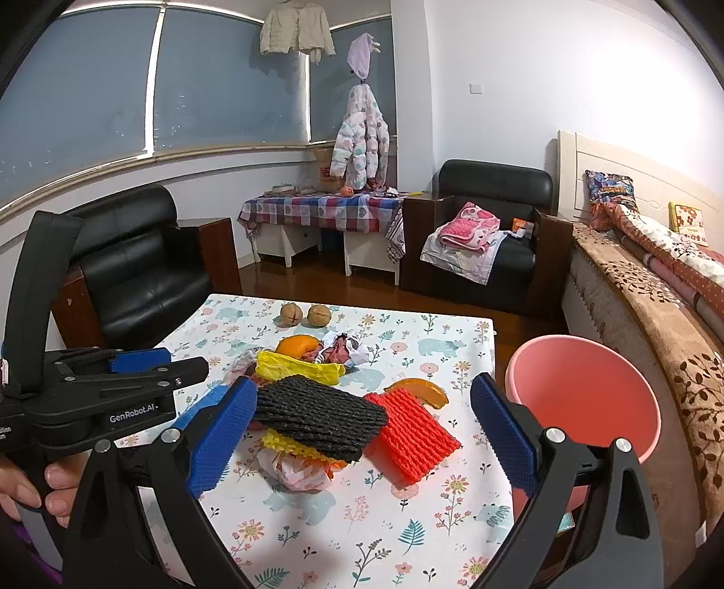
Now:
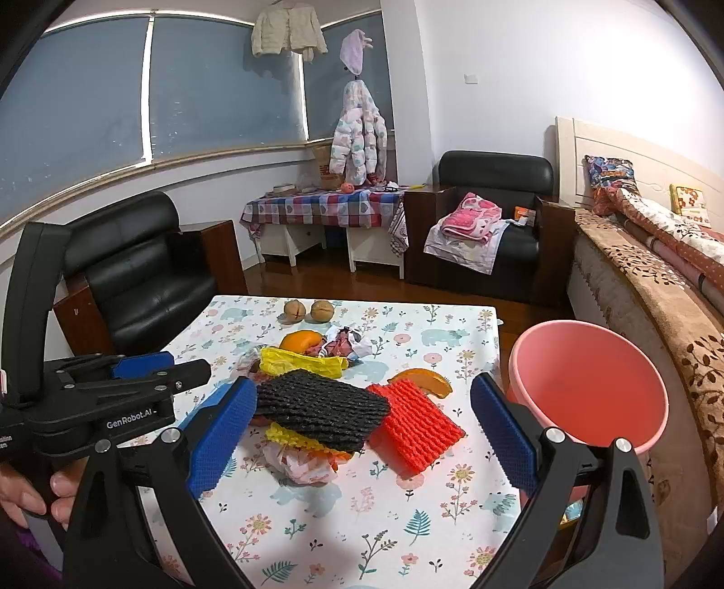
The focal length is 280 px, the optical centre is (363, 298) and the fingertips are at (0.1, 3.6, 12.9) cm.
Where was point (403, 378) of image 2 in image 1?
[400, 388]
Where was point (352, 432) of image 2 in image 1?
[351, 441]
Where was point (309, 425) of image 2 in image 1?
[307, 433]
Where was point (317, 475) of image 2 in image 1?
[312, 483]
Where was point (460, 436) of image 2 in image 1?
[456, 447]
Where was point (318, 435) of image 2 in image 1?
[315, 443]
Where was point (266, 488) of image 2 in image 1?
[258, 494]
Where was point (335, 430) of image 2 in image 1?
[333, 439]
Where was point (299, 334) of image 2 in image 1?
[296, 338]
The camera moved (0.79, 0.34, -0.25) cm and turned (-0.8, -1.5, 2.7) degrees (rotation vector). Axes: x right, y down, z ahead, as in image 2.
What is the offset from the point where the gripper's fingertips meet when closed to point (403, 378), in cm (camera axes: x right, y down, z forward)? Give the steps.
Same point in image 1: (400, 388)
Lens distortion: small
With the camera's turn undone = (400, 388) rotated by (0.8, 1.5, -2.7) degrees = (411, 382)
Disparity in x = 411 - 403 = 8 px, too small to triangulate
Estimated depth ~ 27.5 cm
Right of the camera ~ 4.1 cm
Down from the camera ~ 8.2 cm
Offset = (right, down, depth) - fingertips = (4.1, 8.2, 27.5) - (0.1, 3.6, 12.9) = (4.0, 4.6, 14.6) cm
If I closed now, would that point be between the fingertips? no
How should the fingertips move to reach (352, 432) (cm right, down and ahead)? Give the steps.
Same point in image 1: (351, 441)
Lens distortion: small
With the camera's turn undone = (351, 441) rotated by (0.8, 1.5, -2.7) degrees = (365, 436)
Disparity in x = 365 - 352 = 13 px
Pixels from centre = 365 - 363 = 2 px
Depth = (focal length * move right - pixels from centre * move ahead) / disparity = (280 * 0.79 - 2 * (-0.25)) / 13 = (221.2 - (-0.5)) / 13 = 221.7 / 13 = 17.1 cm
Right of the camera ~ -0.8 cm
Down from the camera ~ 8.8 cm
Offset = (right, down, depth) - fingertips = (-0.8, 8.8, 17.1) - (0.1, 3.6, 12.9) = (-0.9, 5.2, 4.2) cm
If I closed now, would that point be between the fingertips? no
